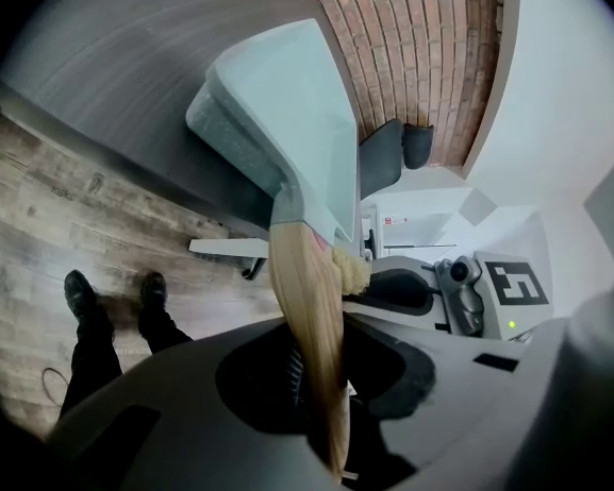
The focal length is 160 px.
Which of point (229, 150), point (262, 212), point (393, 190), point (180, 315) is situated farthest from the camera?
point (393, 190)

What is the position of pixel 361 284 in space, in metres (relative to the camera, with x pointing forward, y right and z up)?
(0.106, 0.037, -0.027)

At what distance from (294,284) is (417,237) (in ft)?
7.242

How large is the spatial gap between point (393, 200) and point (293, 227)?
127.2 cm

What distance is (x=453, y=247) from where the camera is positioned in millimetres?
1921

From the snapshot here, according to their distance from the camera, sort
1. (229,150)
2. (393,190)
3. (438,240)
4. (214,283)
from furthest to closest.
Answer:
1. (438,240)
2. (393,190)
3. (214,283)
4. (229,150)

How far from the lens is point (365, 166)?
74.5 cm

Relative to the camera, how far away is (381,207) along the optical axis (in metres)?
1.222

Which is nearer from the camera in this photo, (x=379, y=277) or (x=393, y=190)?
(x=379, y=277)

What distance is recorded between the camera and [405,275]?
0.128 m

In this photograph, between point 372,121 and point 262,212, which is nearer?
point 262,212

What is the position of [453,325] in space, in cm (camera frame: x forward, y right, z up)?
(8.7, 10.9, -6.3)

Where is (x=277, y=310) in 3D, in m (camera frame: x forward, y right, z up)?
(1.285, -0.249, -0.543)

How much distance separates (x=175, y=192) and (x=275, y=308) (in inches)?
52.59

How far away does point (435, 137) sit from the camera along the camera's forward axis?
668mm

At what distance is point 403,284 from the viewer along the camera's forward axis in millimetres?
132

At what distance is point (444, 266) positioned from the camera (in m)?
0.125

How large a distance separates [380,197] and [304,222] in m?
1.211

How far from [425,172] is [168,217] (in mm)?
1569

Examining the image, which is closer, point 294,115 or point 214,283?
point 294,115

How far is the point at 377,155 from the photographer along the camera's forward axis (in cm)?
70.6

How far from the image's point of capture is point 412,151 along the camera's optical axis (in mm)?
738

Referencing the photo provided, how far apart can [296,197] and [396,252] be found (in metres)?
2.477
